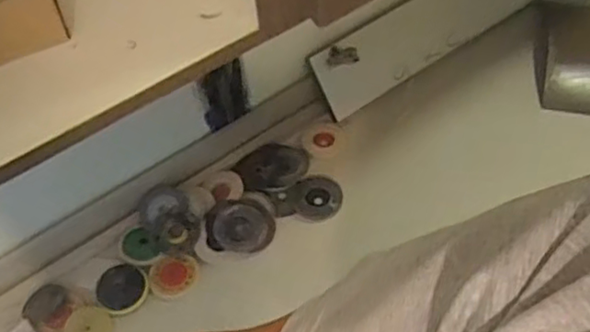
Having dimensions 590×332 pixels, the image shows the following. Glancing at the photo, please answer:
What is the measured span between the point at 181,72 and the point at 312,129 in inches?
30.73

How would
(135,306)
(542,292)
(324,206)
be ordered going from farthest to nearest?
1. (324,206)
2. (135,306)
3. (542,292)

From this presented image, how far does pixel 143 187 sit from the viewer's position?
1.30m

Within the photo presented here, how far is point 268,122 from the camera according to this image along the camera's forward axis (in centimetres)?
139.3

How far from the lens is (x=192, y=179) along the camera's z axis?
1.33 m

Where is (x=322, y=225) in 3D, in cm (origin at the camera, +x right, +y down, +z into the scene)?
(5.5, 12.0, 128.1)

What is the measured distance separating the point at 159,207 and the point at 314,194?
1.021 ft

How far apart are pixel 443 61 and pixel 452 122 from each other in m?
0.16

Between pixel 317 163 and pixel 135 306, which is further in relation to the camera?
pixel 317 163

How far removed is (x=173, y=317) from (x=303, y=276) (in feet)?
0.84

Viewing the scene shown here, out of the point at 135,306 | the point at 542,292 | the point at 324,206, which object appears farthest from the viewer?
the point at 324,206

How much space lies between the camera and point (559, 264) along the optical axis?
23.3 centimetres

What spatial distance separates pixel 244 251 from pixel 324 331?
94.3 cm

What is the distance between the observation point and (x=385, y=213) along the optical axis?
4.342ft

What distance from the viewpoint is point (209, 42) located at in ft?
2.24

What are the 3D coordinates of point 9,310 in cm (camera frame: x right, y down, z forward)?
(-52.2, 26.7, 118.5)

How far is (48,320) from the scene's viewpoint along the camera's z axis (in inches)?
45.23

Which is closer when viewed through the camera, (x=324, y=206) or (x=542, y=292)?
(x=542, y=292)

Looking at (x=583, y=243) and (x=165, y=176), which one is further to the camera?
(x=165, y=176)

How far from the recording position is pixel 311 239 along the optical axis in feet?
4.14

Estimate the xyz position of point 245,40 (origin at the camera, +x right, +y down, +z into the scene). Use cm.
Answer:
(-5.0, -12.9, 67.5)

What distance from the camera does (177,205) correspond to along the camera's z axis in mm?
1255

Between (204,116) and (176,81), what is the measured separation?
64.2 cm
